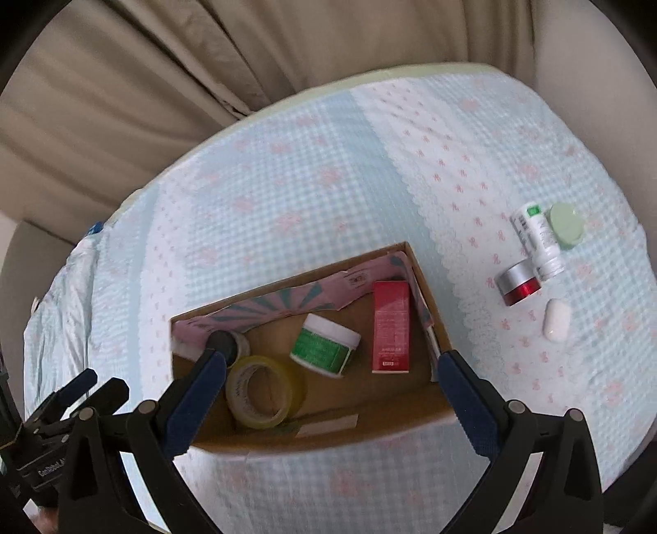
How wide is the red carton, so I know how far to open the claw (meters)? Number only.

0.039

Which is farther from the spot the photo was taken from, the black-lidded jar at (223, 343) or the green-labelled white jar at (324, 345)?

black-lidded jar

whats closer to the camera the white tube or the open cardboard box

open cardboard box

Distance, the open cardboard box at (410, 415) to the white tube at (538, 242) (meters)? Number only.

0.266

